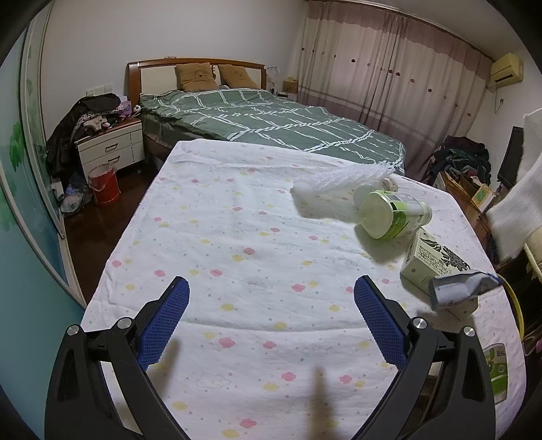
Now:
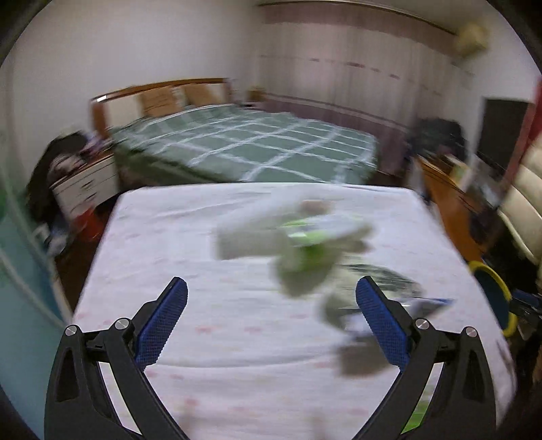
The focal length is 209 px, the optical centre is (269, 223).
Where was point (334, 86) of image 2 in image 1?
[370, 90]
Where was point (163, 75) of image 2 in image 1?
[203, 52]
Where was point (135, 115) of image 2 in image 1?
[170, 86]
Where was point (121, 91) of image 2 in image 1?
[159, 61]
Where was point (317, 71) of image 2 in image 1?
[355, 72]
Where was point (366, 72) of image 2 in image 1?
[402, 82]
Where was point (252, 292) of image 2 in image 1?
[340, 252]
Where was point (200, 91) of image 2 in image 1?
[237, 73]
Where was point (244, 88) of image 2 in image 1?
[280, 77]
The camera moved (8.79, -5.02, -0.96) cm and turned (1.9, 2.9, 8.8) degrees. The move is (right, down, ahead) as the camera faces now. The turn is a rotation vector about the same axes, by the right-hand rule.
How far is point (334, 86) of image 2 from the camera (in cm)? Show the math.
Same point in image 1: (370, 90)
Lens distortion: too large to triangulate
Depth ≈ 238.3 cm
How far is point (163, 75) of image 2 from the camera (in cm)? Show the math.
Same point in image 1: (203, 52)
Lens distortion: too large to triangulate
Depth ≈ 166.9 cm
